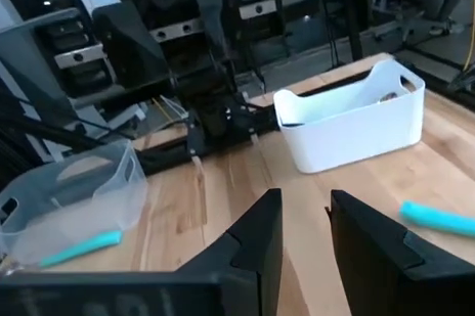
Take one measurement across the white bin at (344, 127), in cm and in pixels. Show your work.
Physical span ≈ 18.4 cm
Opposite edges: (283, 136), (423, 95)
Span in the image = sqrt((423 - 283)^2 + (136 - 95)^2) = 146 px
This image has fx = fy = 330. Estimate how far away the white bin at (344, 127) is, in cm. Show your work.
Depth = focal length * physical span / span in the image = 330 * 18.4 / 146 = 41.6 cm
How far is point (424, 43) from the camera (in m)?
2.969
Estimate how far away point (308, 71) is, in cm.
317.4
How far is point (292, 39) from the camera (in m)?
3.451
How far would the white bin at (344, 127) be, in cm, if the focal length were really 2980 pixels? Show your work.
Depth = focal length * physical span / span in the image = 2980 * 18.4 / 146 = 375.6 cm
